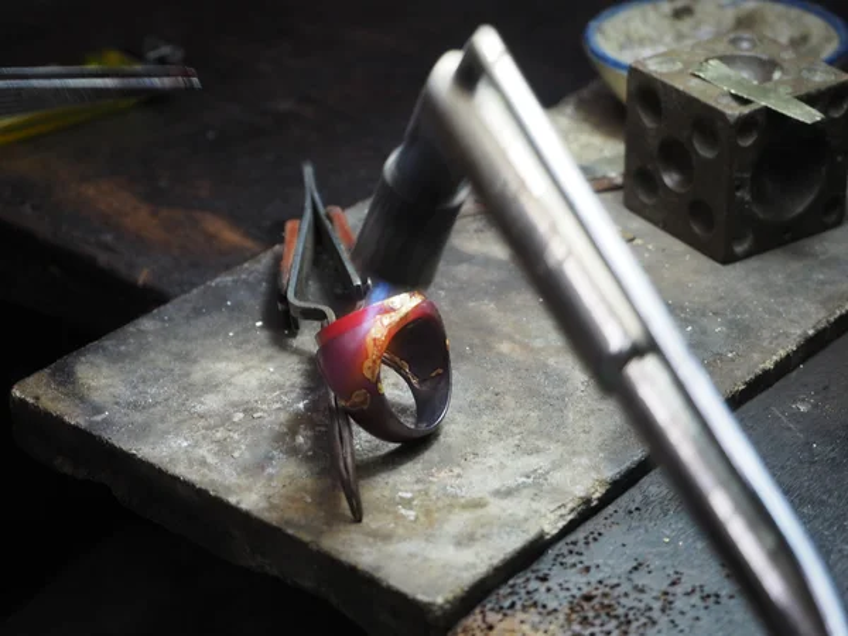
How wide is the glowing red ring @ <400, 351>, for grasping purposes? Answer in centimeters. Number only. 2.5
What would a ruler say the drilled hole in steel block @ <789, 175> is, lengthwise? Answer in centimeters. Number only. 2.5
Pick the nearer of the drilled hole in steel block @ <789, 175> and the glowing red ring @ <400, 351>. glowing red ring
